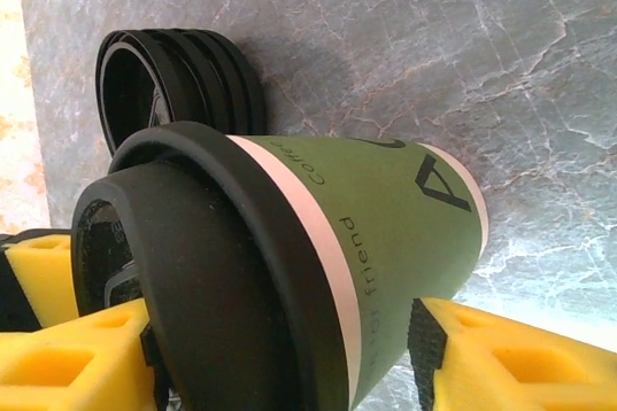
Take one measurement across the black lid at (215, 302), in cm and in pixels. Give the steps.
Physical size ~ 3.1 cm
Edges: (162, 356), (297, 221)
Apparent size = sqrt((297 - 162)**2 + (356 - 221)**2) = 191 px
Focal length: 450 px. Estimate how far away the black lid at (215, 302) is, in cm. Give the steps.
Depth = focal length * physical size / apparent size = 450 * 3.1 / 191 = 7.3 cm
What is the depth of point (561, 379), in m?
0.067
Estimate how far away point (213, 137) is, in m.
0.090
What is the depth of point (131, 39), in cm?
20.9
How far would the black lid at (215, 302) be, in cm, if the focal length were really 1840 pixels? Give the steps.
Depth = focal length * physical size / apparent size = 1840 * 3.1 / 191 = 29.9 cm
